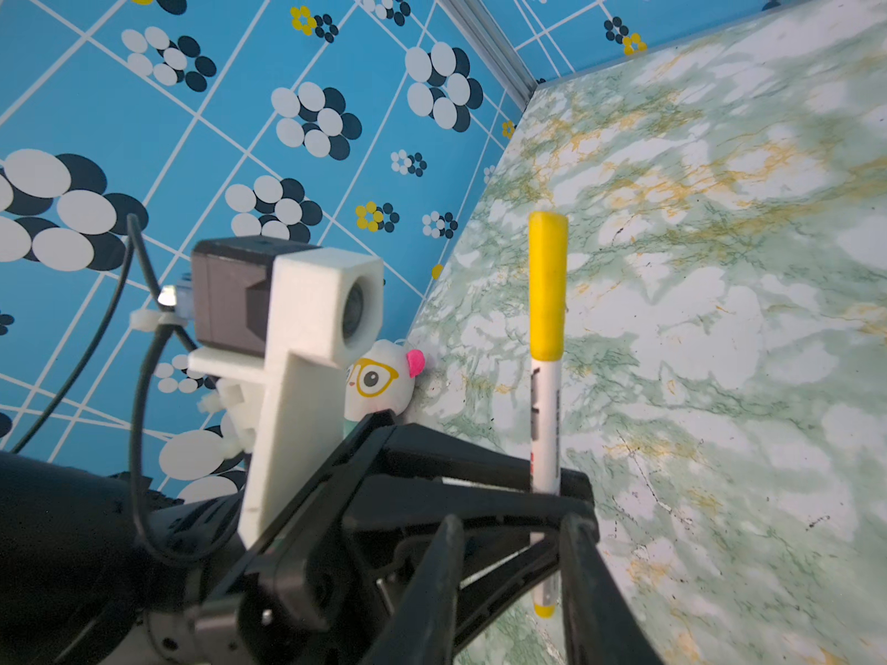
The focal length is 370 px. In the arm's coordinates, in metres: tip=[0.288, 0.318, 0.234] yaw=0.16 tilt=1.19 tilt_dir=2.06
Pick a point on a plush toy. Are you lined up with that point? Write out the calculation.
Plush toy: at (380, 382)
Spot straight below the gripper: (720, 578)
Gap right in the image ≈ -0.339 m
Gap up in the image ≈ 0.213 m
Image right, in the arm's axes = (cos(yaw), sin(yaw)) = (cos(0.16), sin(0.16)) = (0.987, 0.159)
Image up, in the arm's axes = (-sin(yaw), cos(yaw)) = (-0.159, 0.987)
Move = gap right × image right + gap up × image up = -0.339 × (0.987, 0.159) + 0.213 × (-0.159, 0.987) = (-0.368, 0.156) m
Target = tip + move = (0.288, 0.318) + (-0.368, 0.156) = (-0.080, 0.474) m
Distance to move = √((-0.368)² + 0.156²) = 0.400 m
Lined up (within 0.02 m)? 0.400 ≥ 0.02, so no
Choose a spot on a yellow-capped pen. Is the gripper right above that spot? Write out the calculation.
Yellow-capped pen: at (546, 223)
Spot straight below the gripper: (720, 578)
Gap right in the image ≈ 0.032 m (measured parallel to the ground, though from here the point appears left of the landing spot)
Gap up in the image ≈ 0.072 m
Image right, in the arm's axes = (cos(yaw), sin(yaw)) = (cos(0.16), sin(0.16)) = (0.987, 0.159)
Image up, in the arm's axes = (-sin(yaw), cos(yaw)) = (-0.159, 0.987)
Move = gap right × image right + gap up × image up = 0.032 × (0.987, 0.159) + 0.072 × (-0.159, 0.987) = (0.020, 0.076) m
Target = tip + move = (0.288, 0.318) + (0.020, 0.076) = (0.308, 0.394) m
Distance to move = √(0.020² + 0.076²) = 0.079 m
Lined up (within 0.02 m)? 0.079 ≥ 0.02, so no
